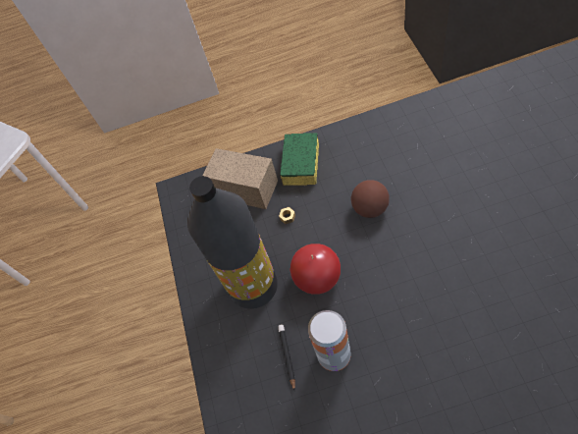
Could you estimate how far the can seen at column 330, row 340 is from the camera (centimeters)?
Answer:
about 71.3 centimetres
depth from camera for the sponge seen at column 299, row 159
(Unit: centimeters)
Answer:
about 100.3 centimetres
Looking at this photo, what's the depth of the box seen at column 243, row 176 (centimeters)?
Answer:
about 95.7 centimetres
